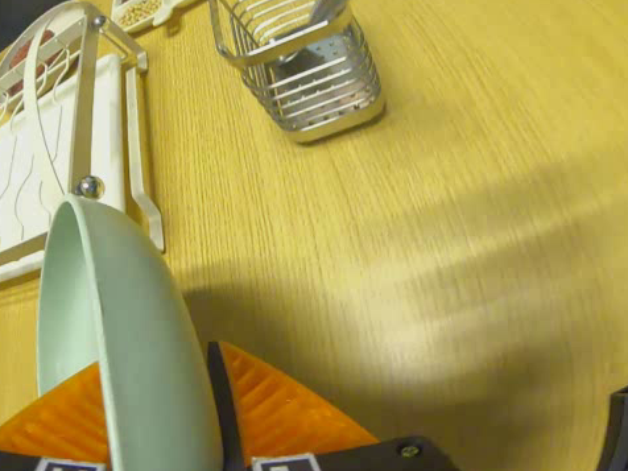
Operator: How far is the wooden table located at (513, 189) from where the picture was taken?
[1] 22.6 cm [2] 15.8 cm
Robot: [1] 22.6 cm
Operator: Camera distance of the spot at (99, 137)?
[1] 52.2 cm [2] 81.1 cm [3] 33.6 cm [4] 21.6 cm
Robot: [3] 33.6 cm
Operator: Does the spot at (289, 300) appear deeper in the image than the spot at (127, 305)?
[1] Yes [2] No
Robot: [1] Yes
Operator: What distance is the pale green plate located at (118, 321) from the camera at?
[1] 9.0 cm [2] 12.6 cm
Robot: [1] 9.0 cm
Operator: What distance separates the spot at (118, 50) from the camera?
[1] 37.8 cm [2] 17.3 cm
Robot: [1] 37.8 cm
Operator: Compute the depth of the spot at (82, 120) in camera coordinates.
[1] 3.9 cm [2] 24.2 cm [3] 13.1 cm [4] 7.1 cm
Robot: [2] 24.2 cm
